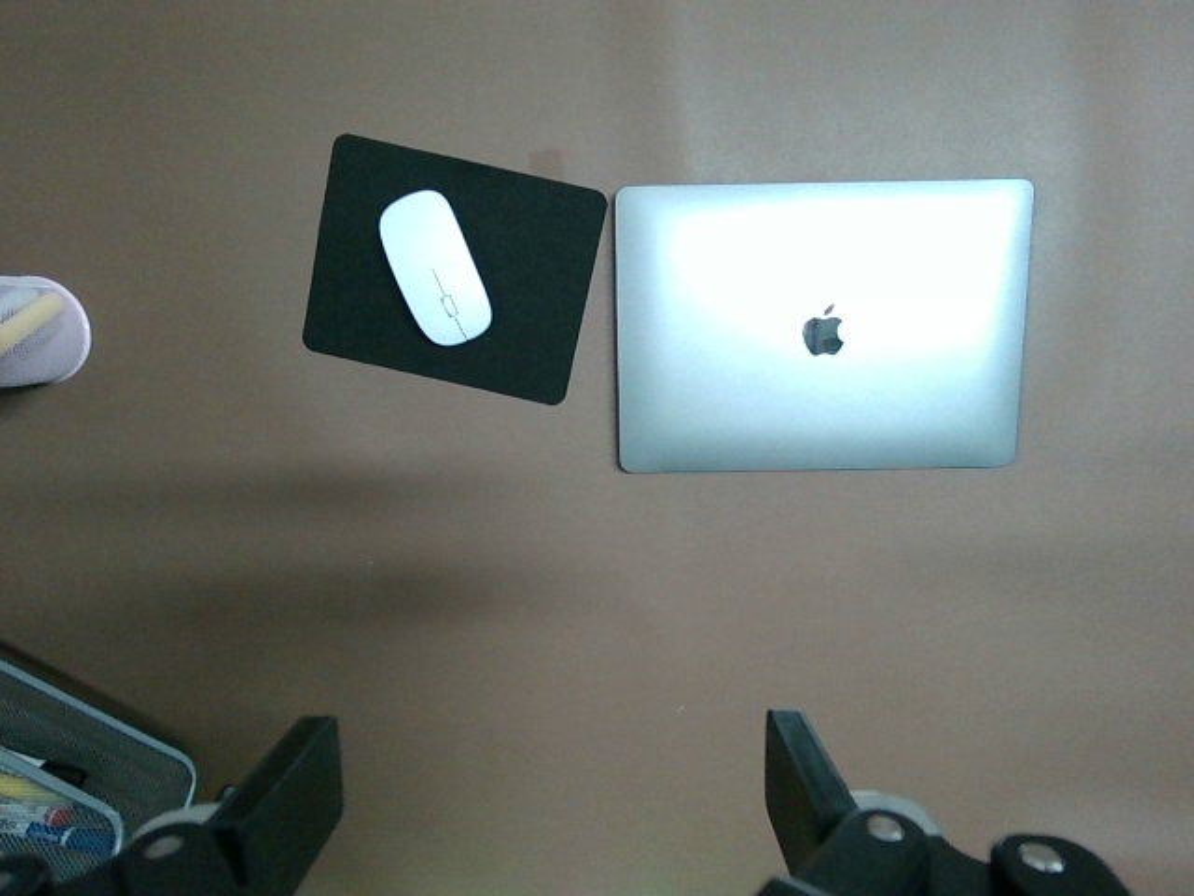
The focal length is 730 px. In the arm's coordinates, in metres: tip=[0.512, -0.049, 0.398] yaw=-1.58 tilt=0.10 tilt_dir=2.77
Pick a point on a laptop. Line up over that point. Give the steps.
Laptop: pixel (810, 325)
Where the gripper would land: (607, 443)
Offset right in the image ≈ 0.152 m
Offset up in the image ≈ 0.087 m
Image right, in the arm's axes = (cos(yaw), sin(yaw)) = (cos(-1.58), sin(-1.58)) = (-0.009, -1.000)
Image up, in the arm's axes = (-sin(yaw), cos(yaw)) = (1.000, -0.009)
Move = offset right * image right + offset up * image up = 0.152 * (-0.009, -1.000) + 0.087 * (1.000, -0.009) = (0.086, -0.153) m
Target = tip + move = (0.512, -0.049) + (0.086, -0.153) = (0.598, -0.202) m
Distance to move = sqrt(0.086^2 + (-0.153)^2) = 0.176 m
Lined up already (within 0.02 m)? 0.176 >= 0.02, so no
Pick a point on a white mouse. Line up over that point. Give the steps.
White mouse: pixel (430, 256)
Where the gripper would land: (607, 443)
Offset right in the image ≈ -0.124 m
Offset up in the image ≈ 0.140 m
Image right, in the arm's axes = (cos(yaw), sin(yaw)) = (cos(-1.58), sin(-1.58)) = (-0.009, -1.000)
Image up, in the arm's axes = (-sin(yaw), cos(yaw)) = (1.000, -0.009)
Move = offset right * image right + offset up * image up = -0.124 * (-0.009, -1.000) + 0.140 * (1.000, -0.009) = (0.141, 0.123) m
Target = tip + move = (0.512, -0.049) + (0.141, 0.123) = (0.653, 0.074) m
Distance to move = sqrt(0.141^2 + 0.123^2) = 0.187 m
Lined up already (within 0.02 m)? 0.187 >= 0.02, so no
